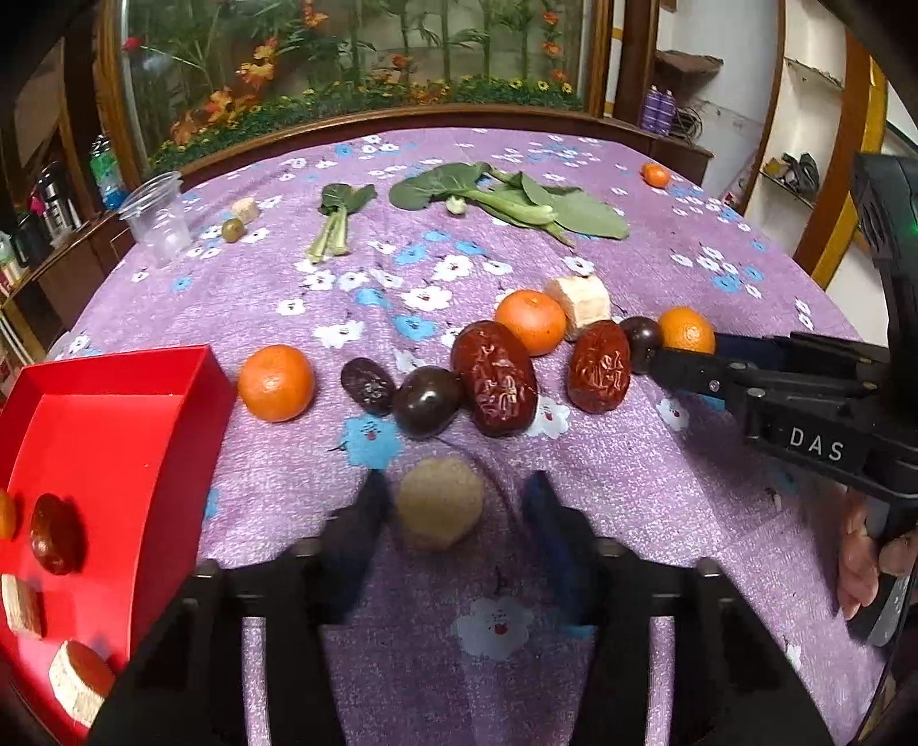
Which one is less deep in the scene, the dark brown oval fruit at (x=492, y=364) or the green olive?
the dark brown oval fruit
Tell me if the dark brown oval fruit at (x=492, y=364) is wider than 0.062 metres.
no
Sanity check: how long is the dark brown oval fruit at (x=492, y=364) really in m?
0.048 metres
